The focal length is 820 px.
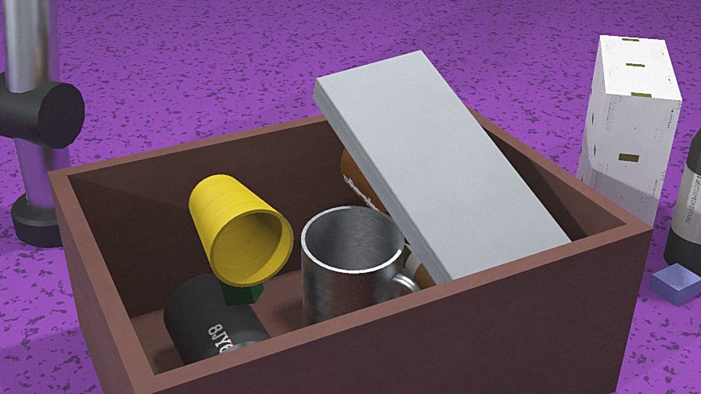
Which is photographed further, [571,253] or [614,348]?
[614,348]

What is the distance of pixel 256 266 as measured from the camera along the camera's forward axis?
680mm

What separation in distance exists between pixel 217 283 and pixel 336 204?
0.572 feet

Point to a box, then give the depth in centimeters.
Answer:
[630, 123], 76.0 centimeters

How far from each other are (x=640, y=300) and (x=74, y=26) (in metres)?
1.153

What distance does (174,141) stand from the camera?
1122 mm

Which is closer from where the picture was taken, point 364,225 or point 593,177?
point 364,225

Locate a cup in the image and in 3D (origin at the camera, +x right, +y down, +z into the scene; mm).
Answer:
[244, 239], at (-92, 37, 705)

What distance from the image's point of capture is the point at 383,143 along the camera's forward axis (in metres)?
0.677

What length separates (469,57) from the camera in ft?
4.601

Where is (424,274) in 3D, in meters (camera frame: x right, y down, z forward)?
(0.068, 0.072, 0.755)

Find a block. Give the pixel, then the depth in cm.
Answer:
(675, 284), 81.9 cm

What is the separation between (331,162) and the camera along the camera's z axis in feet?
2.679

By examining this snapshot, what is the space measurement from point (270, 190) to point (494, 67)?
68.2cm

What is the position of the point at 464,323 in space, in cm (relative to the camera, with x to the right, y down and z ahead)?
(8.0, 8.9, 57.5)

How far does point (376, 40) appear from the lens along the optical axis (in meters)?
1.473

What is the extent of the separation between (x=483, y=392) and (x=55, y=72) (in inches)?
21.10

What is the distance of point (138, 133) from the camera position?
114.4cm

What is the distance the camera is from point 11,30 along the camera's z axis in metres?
0.808

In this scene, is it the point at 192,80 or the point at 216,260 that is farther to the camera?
the point at 192,80
